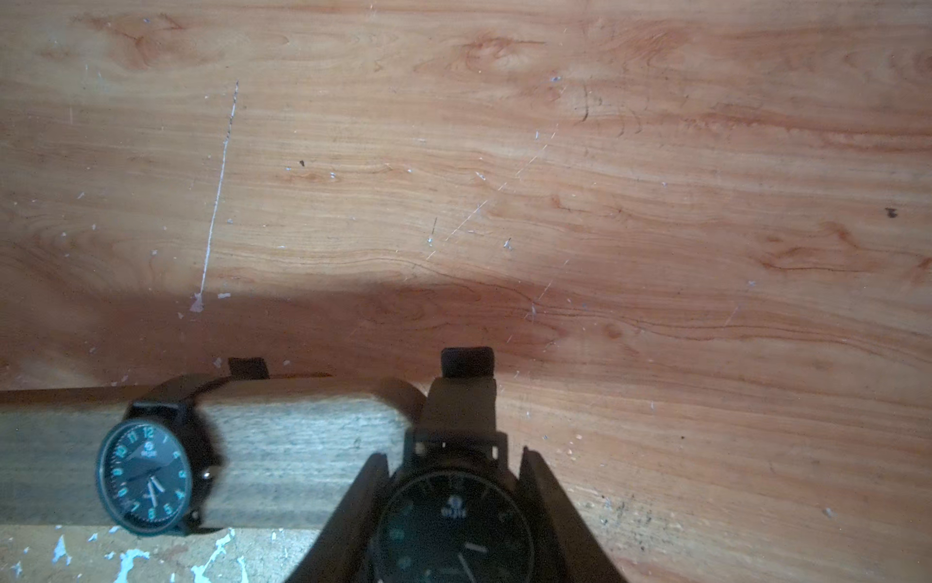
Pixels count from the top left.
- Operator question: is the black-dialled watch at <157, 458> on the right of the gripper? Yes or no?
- no
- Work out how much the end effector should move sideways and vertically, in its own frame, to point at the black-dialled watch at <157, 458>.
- left: 113 mm, down: 21 mm
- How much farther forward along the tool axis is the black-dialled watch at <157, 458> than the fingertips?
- 18 mm
